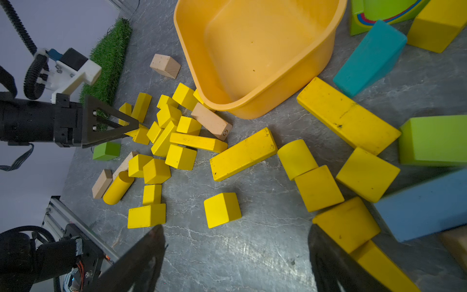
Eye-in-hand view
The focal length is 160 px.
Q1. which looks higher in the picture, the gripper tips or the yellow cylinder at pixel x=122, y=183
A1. The yellow cylinder at pixel x=122, y=183.

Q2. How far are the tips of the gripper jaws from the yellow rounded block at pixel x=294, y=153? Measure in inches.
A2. About 3.7 in.

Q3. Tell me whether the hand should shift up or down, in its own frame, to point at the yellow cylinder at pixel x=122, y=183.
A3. Down.

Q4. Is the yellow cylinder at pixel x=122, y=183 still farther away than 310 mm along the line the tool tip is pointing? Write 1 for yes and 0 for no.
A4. 0

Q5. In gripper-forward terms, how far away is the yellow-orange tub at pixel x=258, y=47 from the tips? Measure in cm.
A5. About 21.2 cm.

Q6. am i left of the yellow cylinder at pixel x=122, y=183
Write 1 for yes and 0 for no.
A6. 0

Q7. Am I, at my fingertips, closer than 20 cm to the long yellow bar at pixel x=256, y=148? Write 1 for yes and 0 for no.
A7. 1

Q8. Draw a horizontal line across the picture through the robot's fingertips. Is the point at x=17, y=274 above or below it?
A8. Below.

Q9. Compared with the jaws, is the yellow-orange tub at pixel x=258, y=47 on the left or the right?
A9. Right.

